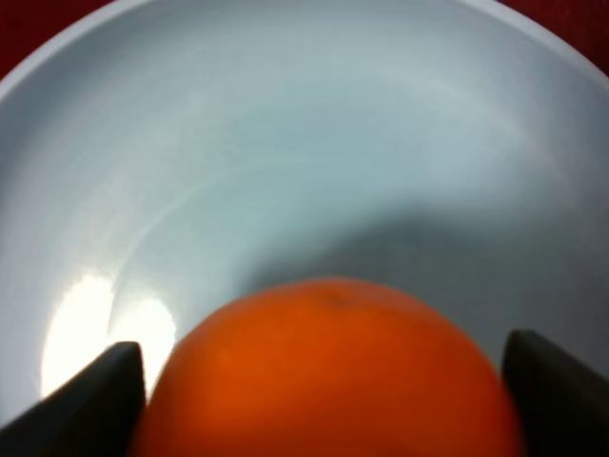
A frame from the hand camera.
How far away is the orange from the hand's fingertips?
[A] 5.8 cm [B] 1.7 cm [C] 3.2 cm
[C] 3.2 cm
